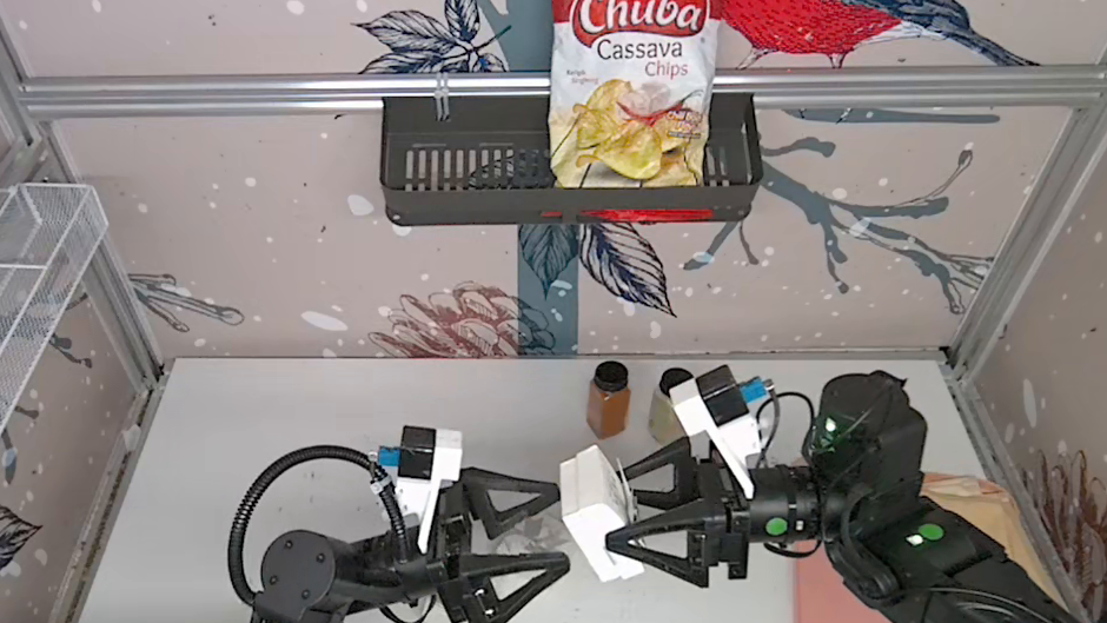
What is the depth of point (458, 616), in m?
0.656
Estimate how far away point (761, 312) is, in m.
1.217
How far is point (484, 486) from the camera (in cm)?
71.6
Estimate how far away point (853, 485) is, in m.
0.600
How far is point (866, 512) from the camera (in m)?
0.588
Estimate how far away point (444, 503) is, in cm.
69.1
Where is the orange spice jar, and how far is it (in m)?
(610, 386), 1.073 m
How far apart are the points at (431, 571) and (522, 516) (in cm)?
12.4
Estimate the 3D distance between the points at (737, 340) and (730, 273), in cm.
12.0
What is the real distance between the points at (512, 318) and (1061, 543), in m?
0.764
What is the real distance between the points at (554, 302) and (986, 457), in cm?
61.7
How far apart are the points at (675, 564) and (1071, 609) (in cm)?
69.0
